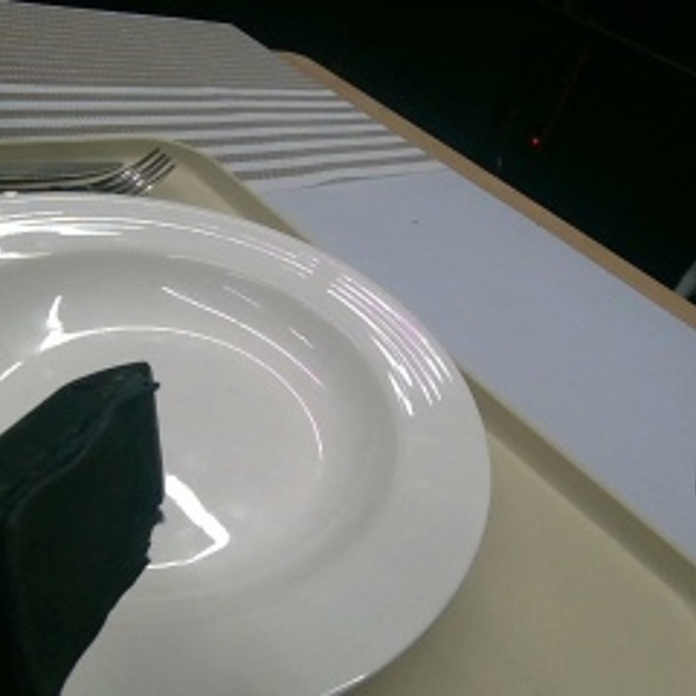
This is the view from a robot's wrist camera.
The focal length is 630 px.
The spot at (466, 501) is 3.0 centimeters above the tabletop.
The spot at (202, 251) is 2.5 centimeters above the tabletop.
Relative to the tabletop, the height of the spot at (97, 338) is 0.0 centimeters.
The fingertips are 9.6 centimeters off the tabletop.
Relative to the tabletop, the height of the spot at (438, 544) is 2.9 centimeters.
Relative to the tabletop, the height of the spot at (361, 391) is 1.8 centimeters.
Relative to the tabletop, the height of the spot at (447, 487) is 2.9 centimeters.
